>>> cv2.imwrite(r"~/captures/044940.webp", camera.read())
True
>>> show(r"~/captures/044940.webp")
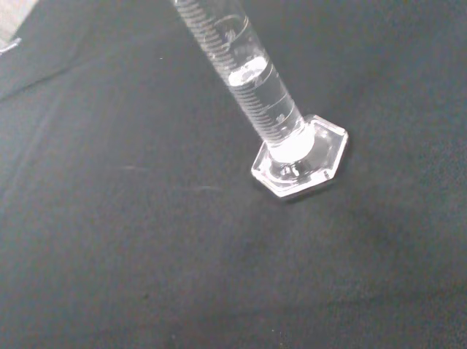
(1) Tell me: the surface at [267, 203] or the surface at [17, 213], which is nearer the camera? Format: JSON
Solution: {"value": "surface at [267, 203]"}
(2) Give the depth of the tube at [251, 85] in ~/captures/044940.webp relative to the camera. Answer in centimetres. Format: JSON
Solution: {"value_cm": 22.3}
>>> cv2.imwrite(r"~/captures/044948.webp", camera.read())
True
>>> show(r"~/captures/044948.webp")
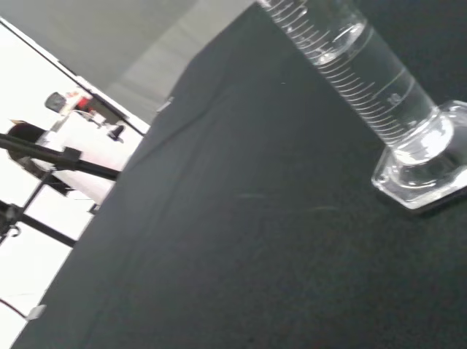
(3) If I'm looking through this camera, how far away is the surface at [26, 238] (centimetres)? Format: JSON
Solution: {"value_cm": 229.2}
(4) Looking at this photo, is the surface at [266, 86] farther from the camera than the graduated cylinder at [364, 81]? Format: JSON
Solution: {"value": true}
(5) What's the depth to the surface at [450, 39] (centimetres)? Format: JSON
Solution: {"value_cm": 26.4}
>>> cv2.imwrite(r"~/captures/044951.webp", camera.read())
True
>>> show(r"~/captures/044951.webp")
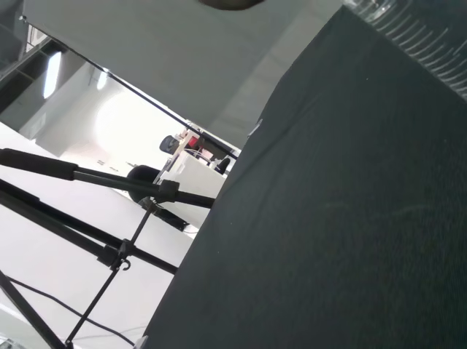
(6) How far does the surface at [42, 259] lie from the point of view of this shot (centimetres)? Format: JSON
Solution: {"value_cm": 216.1}
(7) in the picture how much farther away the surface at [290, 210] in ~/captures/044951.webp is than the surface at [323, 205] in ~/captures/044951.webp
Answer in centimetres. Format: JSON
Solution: {"value_cm": 5.7}
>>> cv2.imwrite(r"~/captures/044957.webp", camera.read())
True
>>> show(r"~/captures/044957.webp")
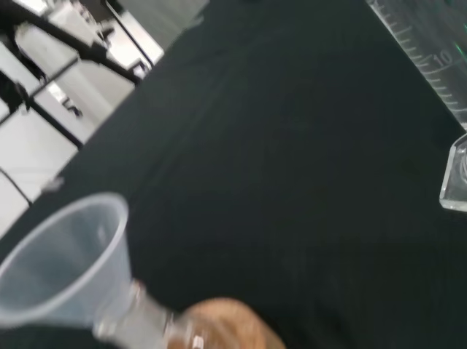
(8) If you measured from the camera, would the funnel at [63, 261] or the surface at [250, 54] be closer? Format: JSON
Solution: {"value": "funnel at [63, 261]"}
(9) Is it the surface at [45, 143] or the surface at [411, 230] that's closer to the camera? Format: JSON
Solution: {"value": "surface at [411, 230]"}
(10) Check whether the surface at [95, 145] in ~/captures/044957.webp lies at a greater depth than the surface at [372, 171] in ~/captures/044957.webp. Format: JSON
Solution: {"value": true}
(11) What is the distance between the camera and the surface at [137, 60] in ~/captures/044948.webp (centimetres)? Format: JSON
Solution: {"value_cm": 204.2}
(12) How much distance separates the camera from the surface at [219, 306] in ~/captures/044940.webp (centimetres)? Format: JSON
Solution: {"value_cm": 24.0}
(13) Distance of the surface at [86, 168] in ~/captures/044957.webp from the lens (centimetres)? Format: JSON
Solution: {"value_cm": 59.7}
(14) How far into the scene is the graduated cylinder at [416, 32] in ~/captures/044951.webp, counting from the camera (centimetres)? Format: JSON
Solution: {"value_cm": 14.0}
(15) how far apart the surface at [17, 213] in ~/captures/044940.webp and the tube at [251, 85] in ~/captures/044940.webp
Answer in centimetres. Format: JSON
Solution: {"value_cm": 28.4}
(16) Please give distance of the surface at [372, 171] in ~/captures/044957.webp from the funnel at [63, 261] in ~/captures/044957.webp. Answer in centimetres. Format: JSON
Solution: {"value_cm": 20.3}
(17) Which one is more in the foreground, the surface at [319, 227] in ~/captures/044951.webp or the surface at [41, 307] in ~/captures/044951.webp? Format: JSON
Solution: {"value": "surface at [319, 227] in ~/captures/044951.webp"}
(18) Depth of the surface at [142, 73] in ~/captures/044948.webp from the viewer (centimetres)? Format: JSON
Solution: {"value_cm": 208.2}
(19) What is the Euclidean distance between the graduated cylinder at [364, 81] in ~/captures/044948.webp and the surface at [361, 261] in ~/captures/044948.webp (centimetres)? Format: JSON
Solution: {"value_cm": 8.1}
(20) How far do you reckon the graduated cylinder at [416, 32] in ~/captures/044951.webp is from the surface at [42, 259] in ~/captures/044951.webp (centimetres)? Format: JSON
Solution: {"value_cm": 229.2}
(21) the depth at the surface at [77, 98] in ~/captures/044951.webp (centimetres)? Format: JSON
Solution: {"value_cm": 739.1}
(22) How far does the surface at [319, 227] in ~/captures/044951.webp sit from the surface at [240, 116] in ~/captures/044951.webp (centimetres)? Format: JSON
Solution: {"value_cm": 191.8}
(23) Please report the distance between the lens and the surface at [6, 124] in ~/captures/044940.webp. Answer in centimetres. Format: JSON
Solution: {"value_cm": 54.6}
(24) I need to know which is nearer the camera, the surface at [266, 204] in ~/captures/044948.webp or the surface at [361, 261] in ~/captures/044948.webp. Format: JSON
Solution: {"value": "surface at [361, 261] in ~/captures/044948.webp"}
